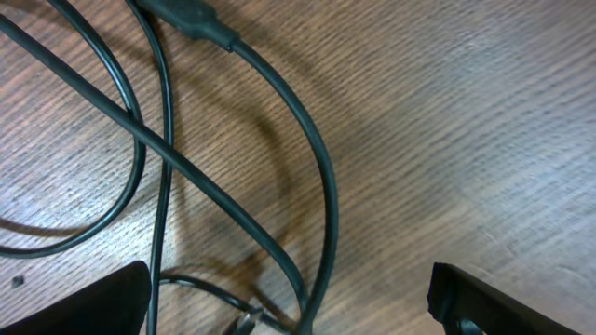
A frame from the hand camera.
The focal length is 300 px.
[request] How should I move, left or right, to get my gripper in line with the plug @ x=189, y=14? Use a full sentence.
[reply] With the gripper as reference, the plug @ x=189, y=14 sits to the left.
[request] Vertically, in the gripper's view, how far is the plug @ x=189, y=14 from the jaws' center line? Use a full sentence.
[reply] To line the gripper up with the plug @ x=189, y=14 in its own frame, it must move 76 millimeters up.
[request] Tell me how far into the scene the plug @ x=189, y=14 sits, measured from the camera. Use a full sentence.
[reply] Seen from the camera, the plug @ x=189, y=14 lies at a depth of 95 millimeters.
